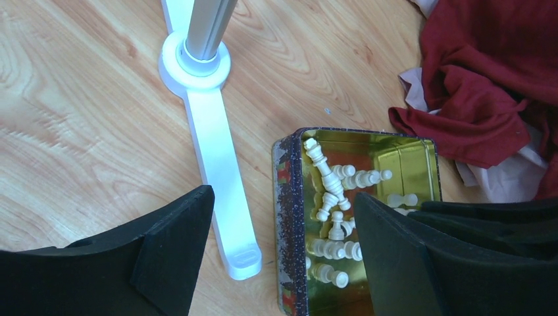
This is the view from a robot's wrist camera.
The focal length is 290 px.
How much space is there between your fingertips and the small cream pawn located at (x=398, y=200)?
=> 0.214 metres.
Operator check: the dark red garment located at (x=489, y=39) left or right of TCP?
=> Right.
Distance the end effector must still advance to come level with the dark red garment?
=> 0.296 metres.
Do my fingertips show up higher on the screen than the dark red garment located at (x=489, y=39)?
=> No.
